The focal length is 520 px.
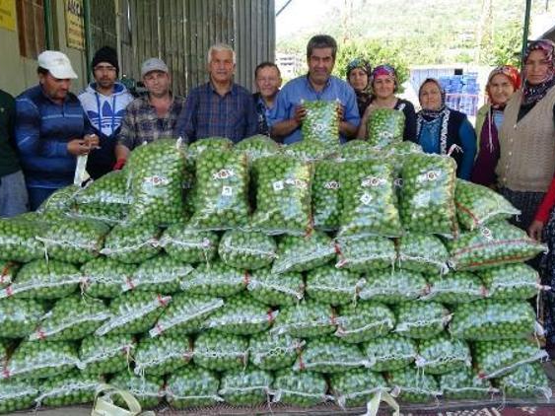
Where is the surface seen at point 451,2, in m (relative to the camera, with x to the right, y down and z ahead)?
(26.43, -31.12, 78.10)

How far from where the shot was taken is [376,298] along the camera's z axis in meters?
2.05

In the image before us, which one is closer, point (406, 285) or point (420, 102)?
point (406, 285)

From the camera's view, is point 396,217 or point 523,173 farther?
point 523,173

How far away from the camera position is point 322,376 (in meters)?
2.16

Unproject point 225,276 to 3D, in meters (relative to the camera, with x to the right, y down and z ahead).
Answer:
(-0.20, 0.27, 2.02)

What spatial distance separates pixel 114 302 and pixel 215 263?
0.42 metres

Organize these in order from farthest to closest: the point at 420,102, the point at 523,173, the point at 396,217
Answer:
1. the point at 420,102
2. the point at 523,173
3. the point at 396,217

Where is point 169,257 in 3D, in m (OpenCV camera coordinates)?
(-0.43, 0.20, 2.06)

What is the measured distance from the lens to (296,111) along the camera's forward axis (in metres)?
3.01

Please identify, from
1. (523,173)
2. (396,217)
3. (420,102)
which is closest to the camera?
(396,217)

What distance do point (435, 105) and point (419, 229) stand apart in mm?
1652

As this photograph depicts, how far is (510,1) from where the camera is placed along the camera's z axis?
6878cm

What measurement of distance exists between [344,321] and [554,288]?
1224mm

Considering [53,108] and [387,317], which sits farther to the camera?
[53,108]

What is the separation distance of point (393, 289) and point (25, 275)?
1416mm

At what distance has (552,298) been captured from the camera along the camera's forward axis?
2.58 metres

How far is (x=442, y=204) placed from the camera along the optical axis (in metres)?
2.02

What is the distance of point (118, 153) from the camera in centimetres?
325

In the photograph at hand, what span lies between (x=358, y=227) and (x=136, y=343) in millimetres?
1001

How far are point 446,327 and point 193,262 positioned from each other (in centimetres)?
107

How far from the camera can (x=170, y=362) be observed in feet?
6.77

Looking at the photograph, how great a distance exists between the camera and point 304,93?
3.25 meters
